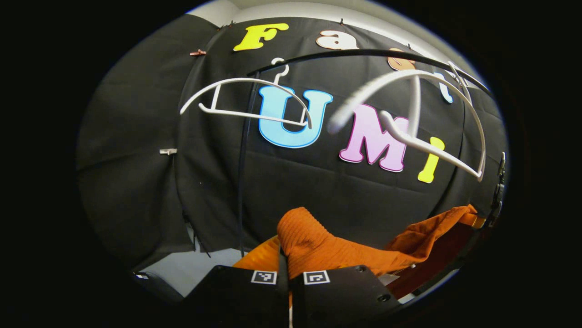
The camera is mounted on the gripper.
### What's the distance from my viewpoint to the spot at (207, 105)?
About 0.663 m from the camera.

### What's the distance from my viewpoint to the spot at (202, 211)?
About 0.824 m from the camera.

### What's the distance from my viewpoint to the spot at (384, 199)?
About 0.603 m from the camera.

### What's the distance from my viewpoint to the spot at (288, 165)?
About 0.648 m from the camera.

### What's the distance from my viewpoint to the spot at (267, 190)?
About 0.713 m from the camera.

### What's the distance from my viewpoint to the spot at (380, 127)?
About 0.532 m from the camera.

